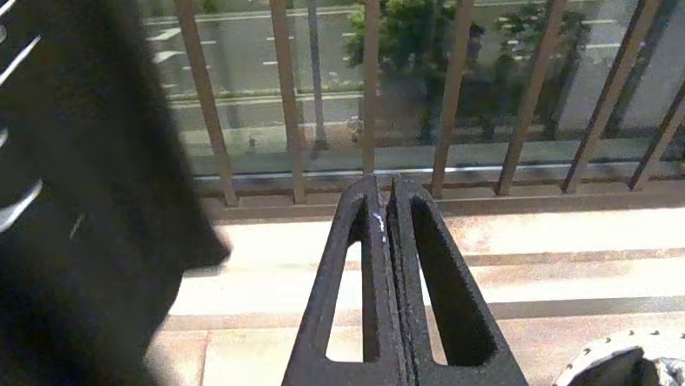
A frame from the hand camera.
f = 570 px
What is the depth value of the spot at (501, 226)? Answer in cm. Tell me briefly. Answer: The depth is 113.7 centimeters.
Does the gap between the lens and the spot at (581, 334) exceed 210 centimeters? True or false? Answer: false
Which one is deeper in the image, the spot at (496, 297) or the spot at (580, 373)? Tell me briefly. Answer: I'd go with the spot at (496, 297).
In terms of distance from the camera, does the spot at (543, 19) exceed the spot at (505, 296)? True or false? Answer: false
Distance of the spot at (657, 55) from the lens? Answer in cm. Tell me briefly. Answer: The spot at (657, 55) sits about 102.7 centimeters away.
